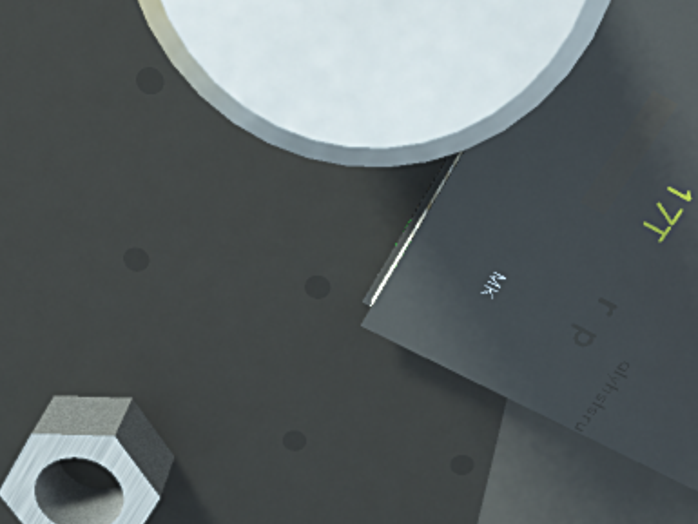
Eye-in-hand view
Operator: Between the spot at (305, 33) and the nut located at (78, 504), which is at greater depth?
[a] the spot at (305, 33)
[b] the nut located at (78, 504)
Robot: [b]
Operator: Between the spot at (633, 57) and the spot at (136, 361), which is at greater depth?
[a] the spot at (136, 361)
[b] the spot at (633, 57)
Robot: [a]
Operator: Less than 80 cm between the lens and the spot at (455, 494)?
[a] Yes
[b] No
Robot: [a]
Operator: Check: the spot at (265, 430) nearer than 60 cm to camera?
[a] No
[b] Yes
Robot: [b]
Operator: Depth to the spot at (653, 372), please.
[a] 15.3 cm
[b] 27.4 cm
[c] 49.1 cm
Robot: [b]
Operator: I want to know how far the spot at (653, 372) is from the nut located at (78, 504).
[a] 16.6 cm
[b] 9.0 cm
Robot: [a]
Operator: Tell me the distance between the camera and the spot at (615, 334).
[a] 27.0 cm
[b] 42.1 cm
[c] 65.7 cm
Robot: [a]
